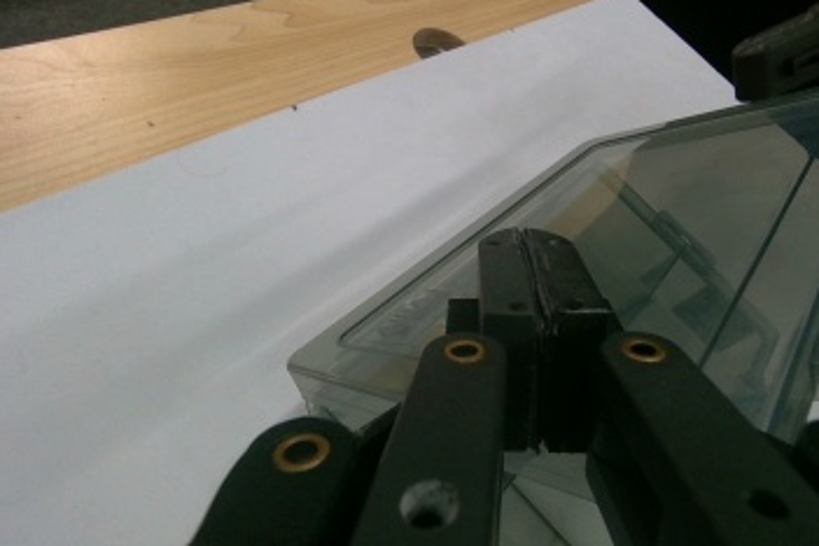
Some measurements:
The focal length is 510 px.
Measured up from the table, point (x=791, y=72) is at 12.3cm.
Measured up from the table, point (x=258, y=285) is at 0.0cm.
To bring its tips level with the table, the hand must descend 11.8cm.
